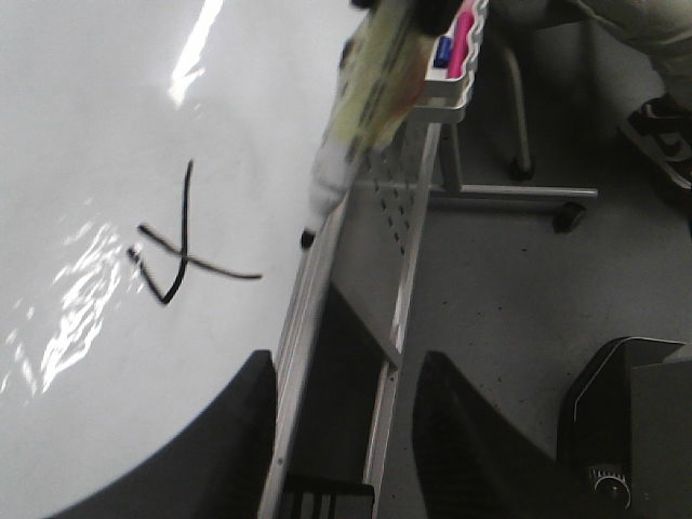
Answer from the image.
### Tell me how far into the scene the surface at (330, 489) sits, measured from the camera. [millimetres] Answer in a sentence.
In camera coordinates, the surface at (330, 489) has a depth of 451 millimetres.

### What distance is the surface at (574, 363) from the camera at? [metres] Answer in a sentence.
The surface at (574, 363) has a depth from the camera of 1.012 metres.

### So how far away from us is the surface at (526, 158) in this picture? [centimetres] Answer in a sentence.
From where the picture was taken, the surface at (526, 158) is about 115.4 centimetres away.

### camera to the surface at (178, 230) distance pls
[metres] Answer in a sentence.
The surface at (178, 230) has a depth from the camera of 0.269 metres.

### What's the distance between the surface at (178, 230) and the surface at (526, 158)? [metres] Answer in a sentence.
The segment joining the surface at (178, 230) and the surface at (526, 158) has a length of 1.016 metres.

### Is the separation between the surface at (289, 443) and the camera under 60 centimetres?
yes

